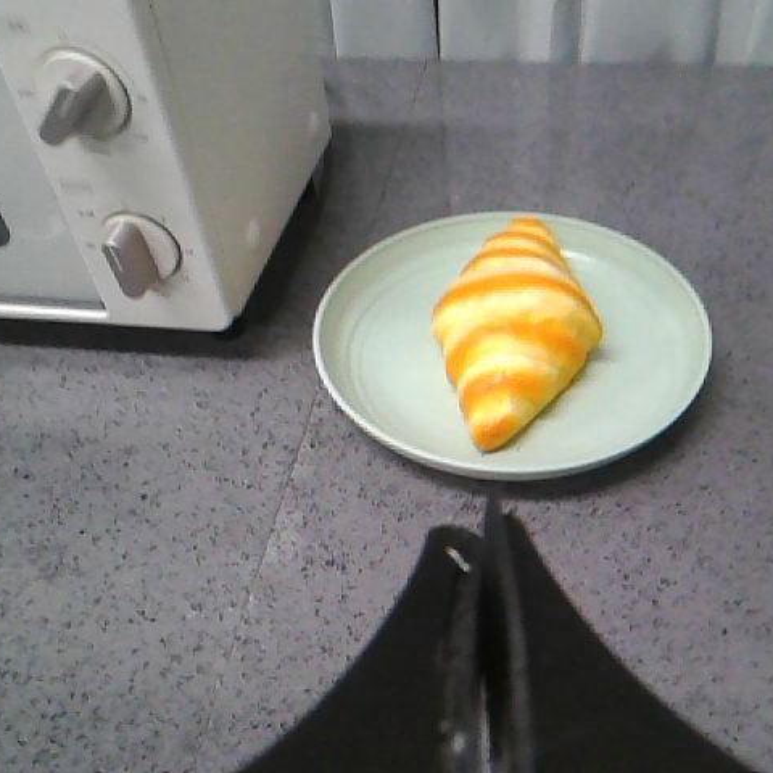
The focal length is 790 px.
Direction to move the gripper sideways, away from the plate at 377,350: right.
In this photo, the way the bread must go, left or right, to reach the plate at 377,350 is left.
